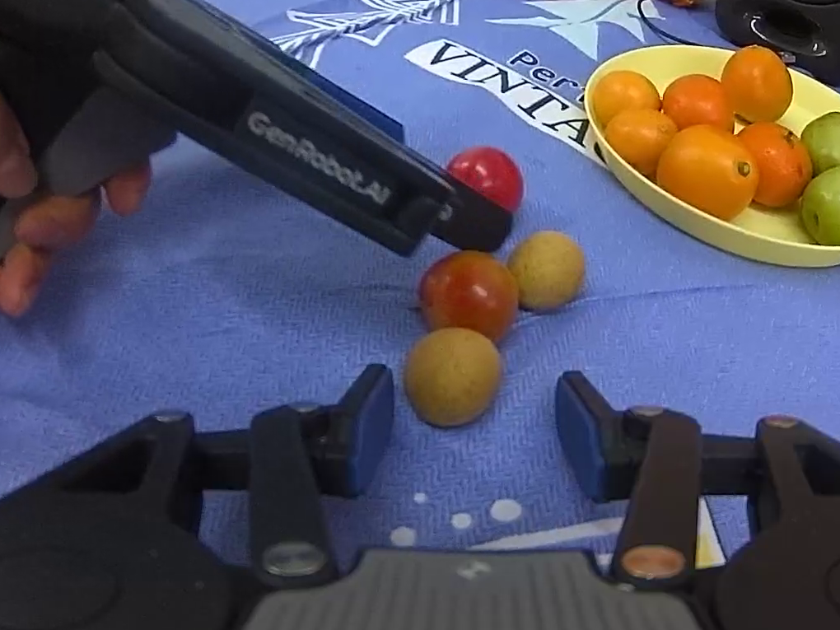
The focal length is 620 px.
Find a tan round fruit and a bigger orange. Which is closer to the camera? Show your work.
Tan round fruit: pixel (454, 368), depth: about 14.7 cm
Bigger orange: pixel (705, 167), depth: about 22.4 cm
Compare the depths: 14.7 < 22.4
Answer: tan round fruit
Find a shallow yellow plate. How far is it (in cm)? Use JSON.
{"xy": [764, 235], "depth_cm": 21.7}
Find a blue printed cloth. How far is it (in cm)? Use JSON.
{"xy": [229, 301], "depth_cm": 18.3}
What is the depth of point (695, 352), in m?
0.186
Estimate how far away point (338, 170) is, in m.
0.132
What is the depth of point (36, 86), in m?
0.114
